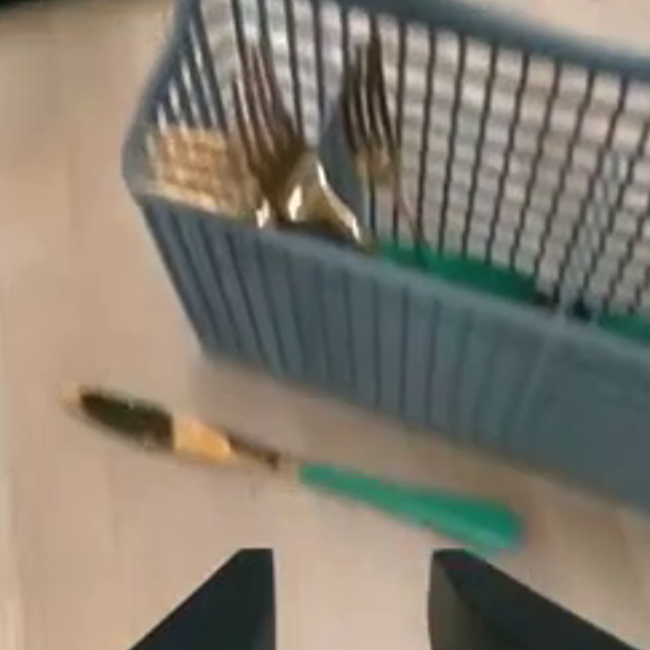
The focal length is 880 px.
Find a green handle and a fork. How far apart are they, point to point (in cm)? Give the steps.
Green handle: pixel (477, 520), depth ≈ 38.6 cm
Fork: pixel (287, 169), depth ≈ 30.6 cm
Difference in the image plane ≈ 15.5 cm
Depth difference = 38.6 - 30.6 = 8.0 cm
Straight-line distance = √(difference in the image plane² + depth difference²) = √(15.5² + 8.0²) = 17.4 cm
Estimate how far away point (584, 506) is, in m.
0.39
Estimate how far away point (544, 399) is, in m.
0.33
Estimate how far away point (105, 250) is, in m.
0.47
